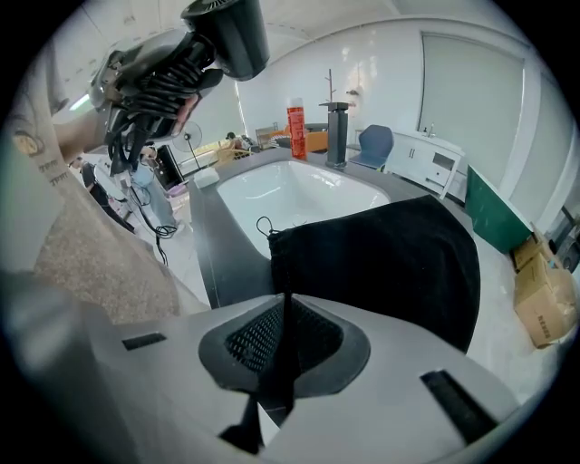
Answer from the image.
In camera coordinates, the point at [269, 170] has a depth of 0.50 metres.
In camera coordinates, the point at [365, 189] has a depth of 0.30 metres.
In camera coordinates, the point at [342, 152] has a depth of 0.36 metres.
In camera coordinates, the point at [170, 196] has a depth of 1.24 metres.
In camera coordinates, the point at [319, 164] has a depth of 0.43 metres.
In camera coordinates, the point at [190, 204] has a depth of 0.32 metres.
